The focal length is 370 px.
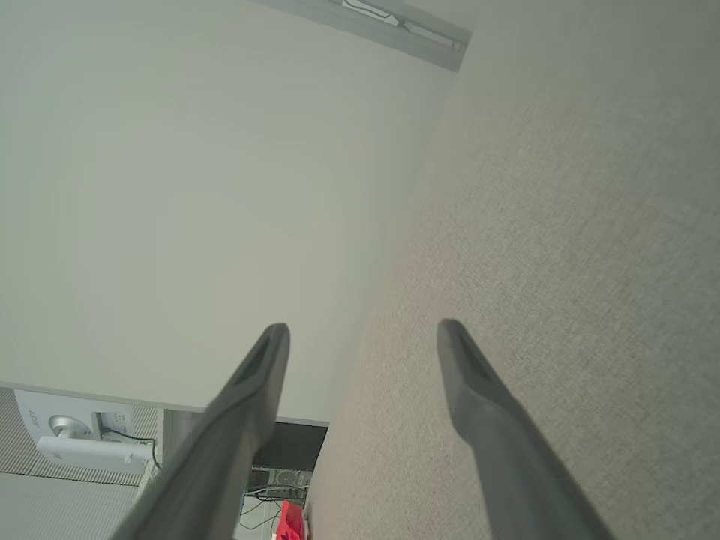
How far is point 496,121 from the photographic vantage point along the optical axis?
0.29 meters

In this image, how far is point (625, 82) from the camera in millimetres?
179

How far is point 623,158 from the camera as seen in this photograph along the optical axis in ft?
0.55

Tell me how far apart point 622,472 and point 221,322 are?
872 millimetres

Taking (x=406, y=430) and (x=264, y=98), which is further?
(x=264, y=98)

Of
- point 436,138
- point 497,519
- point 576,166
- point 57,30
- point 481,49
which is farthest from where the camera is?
point 57,30

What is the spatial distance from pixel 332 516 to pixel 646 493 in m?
0.43

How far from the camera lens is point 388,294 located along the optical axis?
1.432 ft

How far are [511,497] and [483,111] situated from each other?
0.31 meters

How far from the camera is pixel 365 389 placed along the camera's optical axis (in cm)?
43.5

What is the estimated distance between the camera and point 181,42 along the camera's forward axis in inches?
25.06

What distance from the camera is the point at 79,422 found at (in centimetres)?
115.2

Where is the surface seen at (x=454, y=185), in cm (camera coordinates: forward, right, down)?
(32.6, 8.1, -7.2)

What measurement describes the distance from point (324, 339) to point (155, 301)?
0.40 meters

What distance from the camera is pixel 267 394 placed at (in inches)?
3.21

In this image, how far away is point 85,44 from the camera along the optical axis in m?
0.62

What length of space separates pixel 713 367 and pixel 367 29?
700 mm

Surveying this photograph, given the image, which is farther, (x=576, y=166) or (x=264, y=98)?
(x=264, y=98)

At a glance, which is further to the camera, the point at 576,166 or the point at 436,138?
the point at 436,138

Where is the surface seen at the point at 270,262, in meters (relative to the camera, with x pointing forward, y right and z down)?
(0.830, -0.201, -0.016)

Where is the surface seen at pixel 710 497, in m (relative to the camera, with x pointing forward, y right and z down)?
(0.109, 0.113, 0.073)

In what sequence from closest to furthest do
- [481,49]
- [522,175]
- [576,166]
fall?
1. [576,166]
2. [522,175]
3. [481,49]

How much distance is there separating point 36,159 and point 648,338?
0.93m
